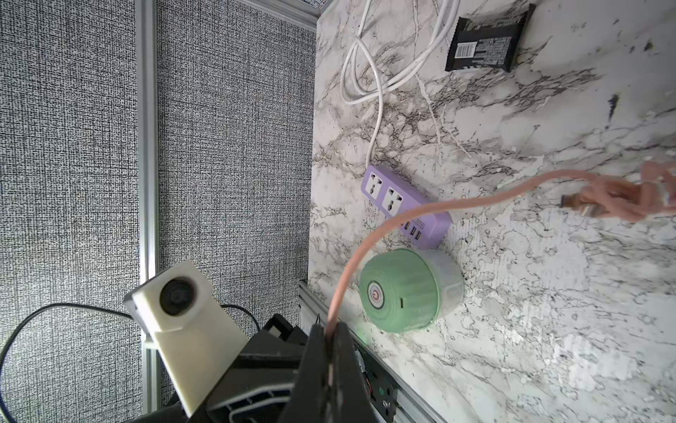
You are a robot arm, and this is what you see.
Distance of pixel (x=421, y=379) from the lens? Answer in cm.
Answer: 35.5
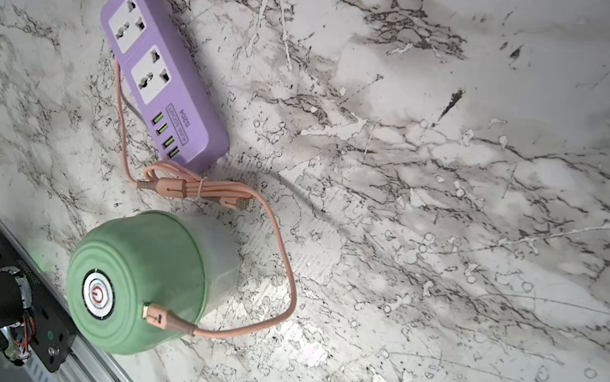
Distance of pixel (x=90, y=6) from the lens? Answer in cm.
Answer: 34.6
